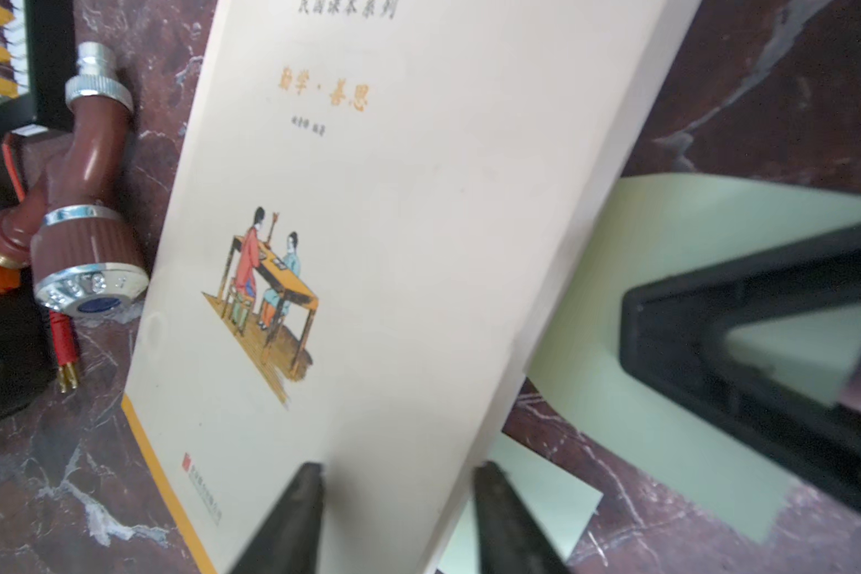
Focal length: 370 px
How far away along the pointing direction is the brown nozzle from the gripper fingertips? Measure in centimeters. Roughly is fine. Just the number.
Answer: 8
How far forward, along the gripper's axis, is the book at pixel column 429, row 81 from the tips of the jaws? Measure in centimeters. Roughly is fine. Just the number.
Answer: 4
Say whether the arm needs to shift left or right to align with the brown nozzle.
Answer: left
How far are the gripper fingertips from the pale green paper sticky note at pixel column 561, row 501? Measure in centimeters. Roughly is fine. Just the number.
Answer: 5
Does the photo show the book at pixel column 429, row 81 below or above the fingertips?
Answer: above
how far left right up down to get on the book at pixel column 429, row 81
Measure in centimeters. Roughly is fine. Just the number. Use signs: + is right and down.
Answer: (1, -8)
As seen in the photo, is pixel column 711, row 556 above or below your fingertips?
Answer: below
